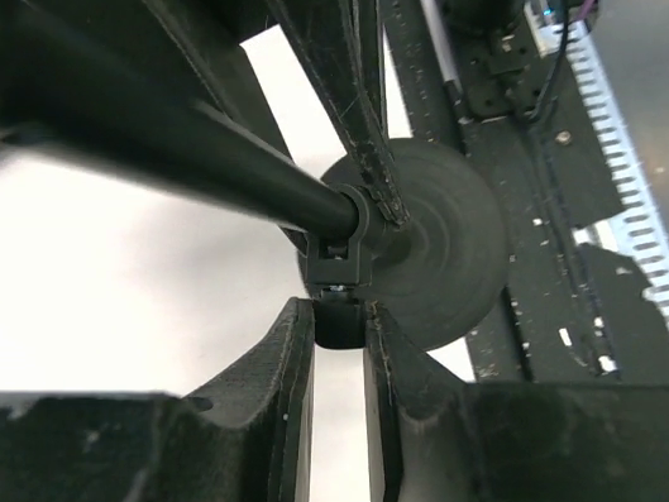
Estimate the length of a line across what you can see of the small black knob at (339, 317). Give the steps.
Real size ≈ 1.6 cm
Endpoints: (339, 292), (339, 349)
Size in the image = 349 - 292 = 57 px
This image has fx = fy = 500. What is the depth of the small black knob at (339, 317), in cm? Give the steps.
Depth = focal length * real size / size in the image = 500 * 1.6 / 57 = 14.0 cm
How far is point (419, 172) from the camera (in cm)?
26.4
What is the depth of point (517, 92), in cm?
39.9
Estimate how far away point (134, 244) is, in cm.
38.8
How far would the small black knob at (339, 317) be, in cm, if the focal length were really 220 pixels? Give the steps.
Depth = focal length * real size / size in the image = 220 * 1.6 / 57 = 6.2 cm
